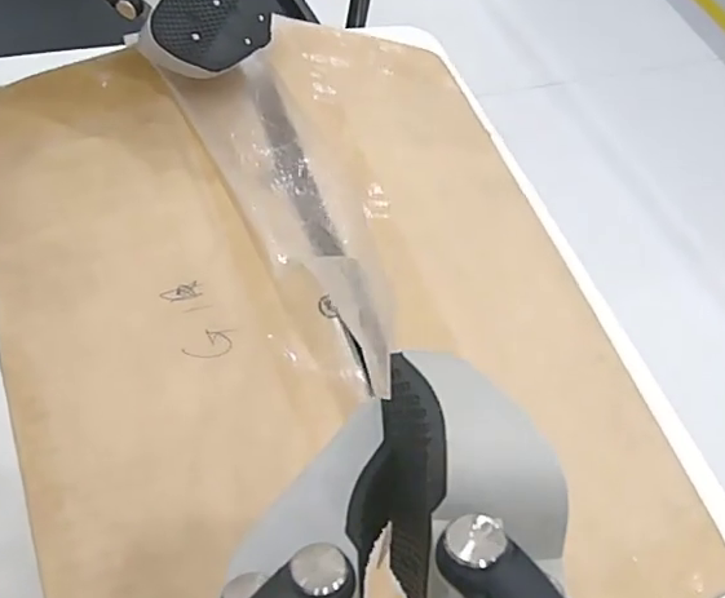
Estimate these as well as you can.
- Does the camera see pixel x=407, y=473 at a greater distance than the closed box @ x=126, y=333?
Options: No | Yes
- No
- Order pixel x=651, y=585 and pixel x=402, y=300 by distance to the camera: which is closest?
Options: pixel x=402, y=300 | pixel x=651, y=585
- pixel x=651, y=585
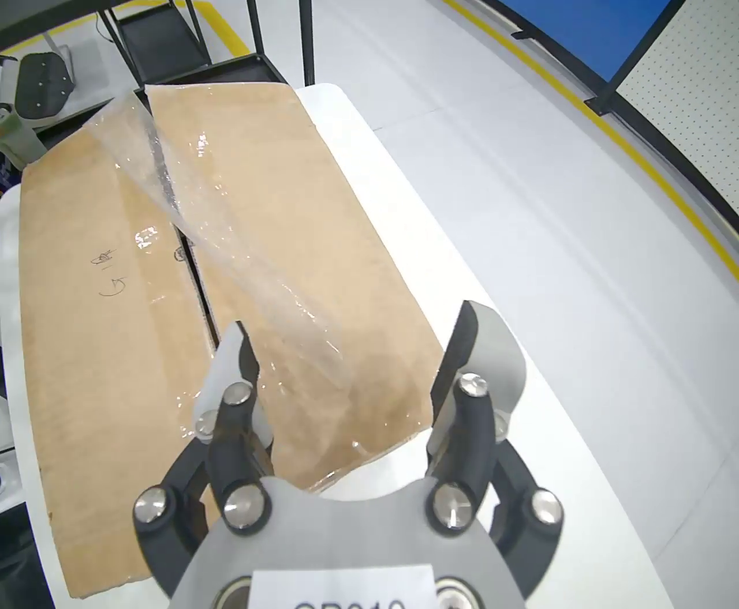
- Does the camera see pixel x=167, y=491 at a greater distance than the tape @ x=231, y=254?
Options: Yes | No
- No
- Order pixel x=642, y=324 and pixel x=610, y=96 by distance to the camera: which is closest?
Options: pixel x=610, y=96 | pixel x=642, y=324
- pixel x=642, y=324
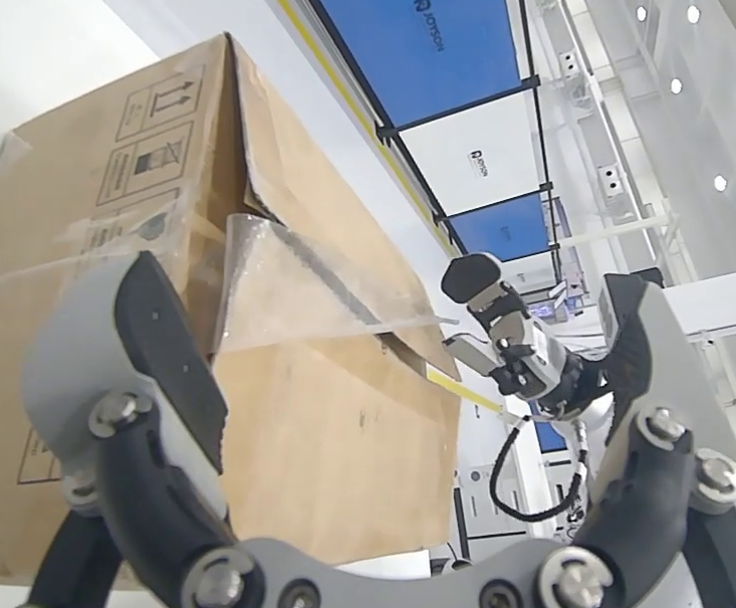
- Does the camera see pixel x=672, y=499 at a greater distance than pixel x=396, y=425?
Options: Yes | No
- No
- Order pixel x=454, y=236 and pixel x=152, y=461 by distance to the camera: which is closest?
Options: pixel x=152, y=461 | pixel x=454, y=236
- pixel x=152, y=461
